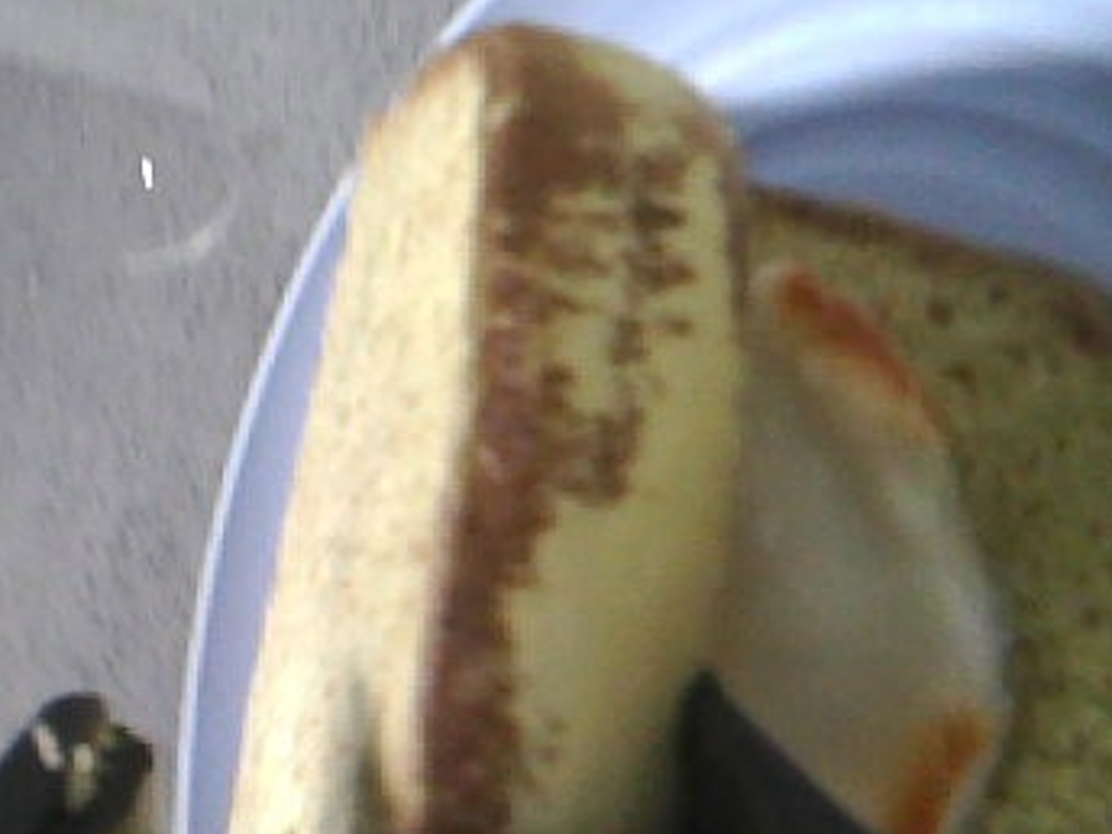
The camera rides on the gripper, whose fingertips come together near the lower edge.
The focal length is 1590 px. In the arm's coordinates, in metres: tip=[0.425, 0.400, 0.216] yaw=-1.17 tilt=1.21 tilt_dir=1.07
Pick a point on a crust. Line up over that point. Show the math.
Crust: at (502, 602)
Going straight down, the gripper lands at: (386, 806)
Error right in the picture ≈ 0.023 m
Error up in the picture ≈ 0.009 m
Picture right, in the arm's axes = (cos(yaw), sin(yaw)) = (cos(-1.17), sin(-1.17)) = (0.390, -0.921)
Picture up, in the arm's axes = (-sin(yaw), cos(yaw)) = (0.921, 0.390)
Move = error right × picture right + error up × picture up = 0.023 × (0.390, -0.921) + 0.009 × (0.921, 0.390) = (0.017, -0.018) m
Target = tip + move = (0.425, 0.400) + (0.017, -0.018) = (0.442, 0.382) m
Length of the move = √(0.017² + (-0.018)²) = 0.025 m
Lined up to begin with (within 0.02 m)? 0.025 ≥ 0.02, so no
